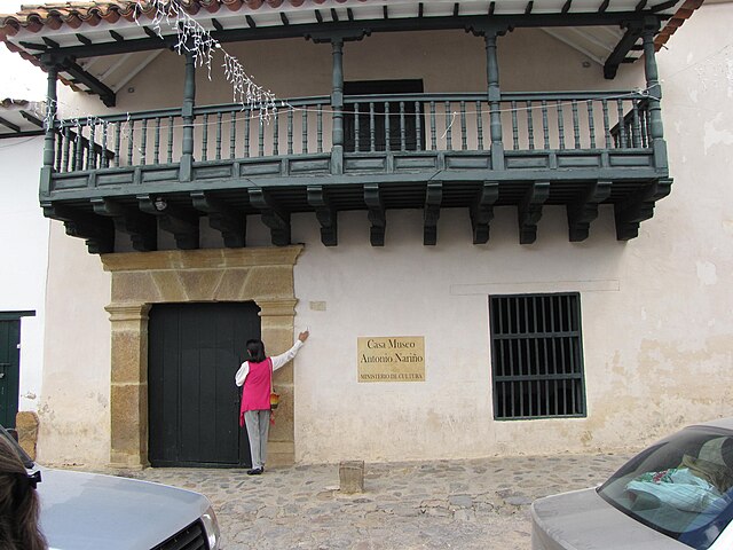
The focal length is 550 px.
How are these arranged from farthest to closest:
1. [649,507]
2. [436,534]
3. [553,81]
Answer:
[553,81] > [436,534] > [649,507]

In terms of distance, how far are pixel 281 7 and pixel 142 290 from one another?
397cm

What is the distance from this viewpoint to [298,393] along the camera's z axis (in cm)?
689

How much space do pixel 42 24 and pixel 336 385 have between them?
531 centimetres

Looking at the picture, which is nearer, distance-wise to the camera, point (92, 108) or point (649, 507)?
point (649, 507)

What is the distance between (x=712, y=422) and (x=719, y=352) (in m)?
4.84

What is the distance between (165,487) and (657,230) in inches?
257

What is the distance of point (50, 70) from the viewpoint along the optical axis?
21.6 feet

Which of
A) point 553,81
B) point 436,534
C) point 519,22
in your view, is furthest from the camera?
point 553,81

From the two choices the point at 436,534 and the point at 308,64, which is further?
the point at 308,64

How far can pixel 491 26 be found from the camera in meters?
6.17

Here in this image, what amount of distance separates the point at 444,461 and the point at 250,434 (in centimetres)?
237

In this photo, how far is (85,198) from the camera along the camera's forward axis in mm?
6320

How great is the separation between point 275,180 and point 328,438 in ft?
10.6

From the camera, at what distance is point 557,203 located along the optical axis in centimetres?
686

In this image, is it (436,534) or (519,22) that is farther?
(519,22)

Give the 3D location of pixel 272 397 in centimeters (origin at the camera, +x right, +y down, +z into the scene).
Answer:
(-115, 148, 665)

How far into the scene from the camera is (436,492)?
18.4ft

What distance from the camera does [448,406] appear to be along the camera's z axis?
6777 mm

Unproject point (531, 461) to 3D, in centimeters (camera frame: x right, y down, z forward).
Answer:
(197, 221, 650)

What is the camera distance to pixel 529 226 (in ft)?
22.1

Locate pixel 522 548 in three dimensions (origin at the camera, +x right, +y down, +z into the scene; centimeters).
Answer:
(121, 212, 425)

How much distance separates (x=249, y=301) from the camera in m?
7.22
